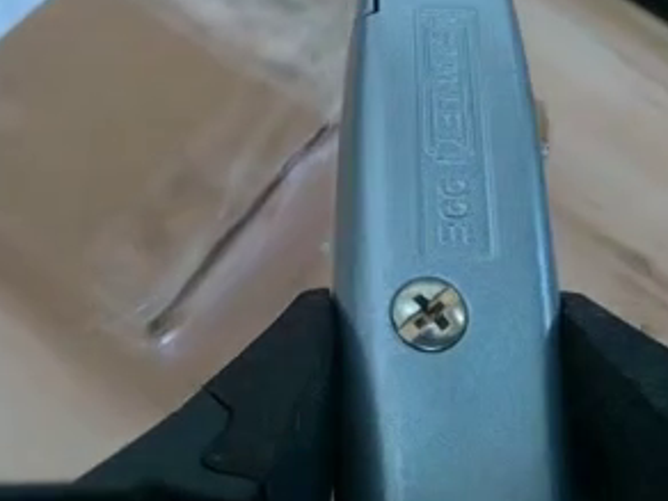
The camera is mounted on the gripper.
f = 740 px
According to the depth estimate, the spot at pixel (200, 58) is 0.234 meters from the camera.
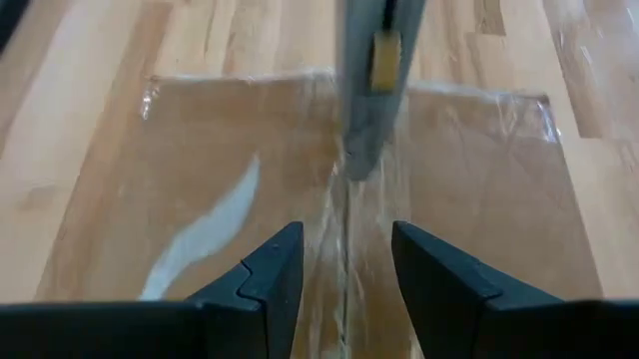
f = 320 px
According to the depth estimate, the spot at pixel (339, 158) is 0.252 meters from the camera.
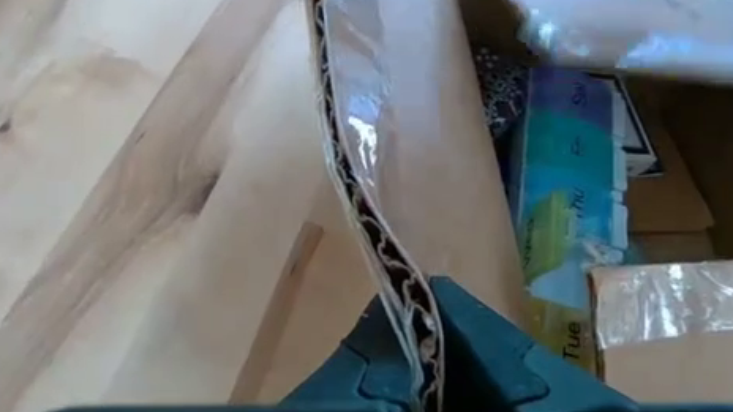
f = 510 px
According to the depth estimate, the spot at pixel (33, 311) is 0.190 meters from the camera.
